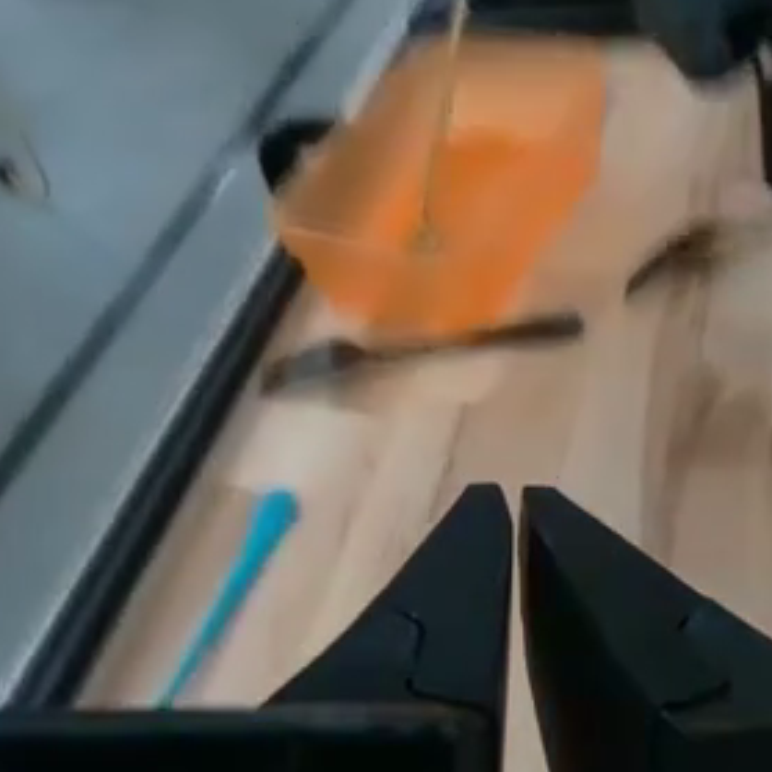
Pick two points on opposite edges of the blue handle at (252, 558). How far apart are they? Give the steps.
Actual span ≈ 9.3 cm
Edge pixels: (193, 676), (287, 491)
Span in pixels = sqrt((287 - 193)^2 + (676 - 491)^2) = 208 px
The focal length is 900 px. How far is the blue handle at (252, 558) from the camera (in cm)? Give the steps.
Depth = focal length * actual span / span in pixels = 900 * 9.3 / 208 = 40.2 cm
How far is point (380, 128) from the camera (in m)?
0.545
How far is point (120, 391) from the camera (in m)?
1.778
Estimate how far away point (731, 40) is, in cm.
26.8
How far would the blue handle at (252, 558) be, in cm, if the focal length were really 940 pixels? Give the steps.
Depth = focal length * actual span / span in pixels = 940 * 9.3 / 208 = 42.0 cm
